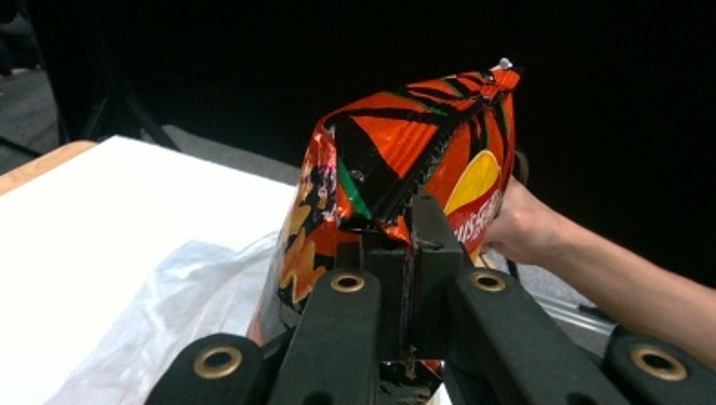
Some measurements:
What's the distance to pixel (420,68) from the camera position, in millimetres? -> 1105
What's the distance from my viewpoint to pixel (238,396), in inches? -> 2.0
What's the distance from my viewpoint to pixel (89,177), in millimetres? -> 470
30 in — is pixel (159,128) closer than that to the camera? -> nope
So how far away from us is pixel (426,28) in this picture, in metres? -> 1.046
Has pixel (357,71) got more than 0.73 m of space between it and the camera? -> yep
